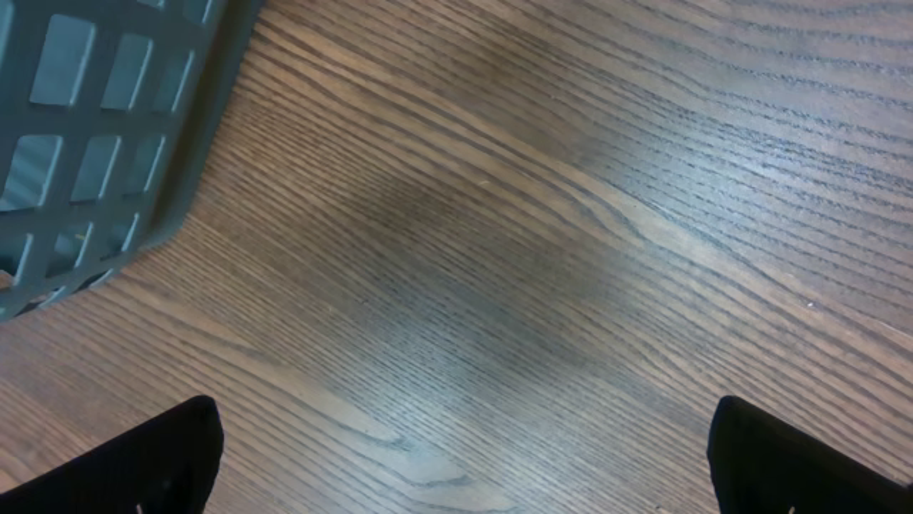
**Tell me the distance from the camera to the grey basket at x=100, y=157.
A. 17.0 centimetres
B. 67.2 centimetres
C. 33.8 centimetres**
A. 17.0 centimetres

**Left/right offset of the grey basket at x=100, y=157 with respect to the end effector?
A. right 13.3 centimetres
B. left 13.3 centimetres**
B. left 13.3 centimetres

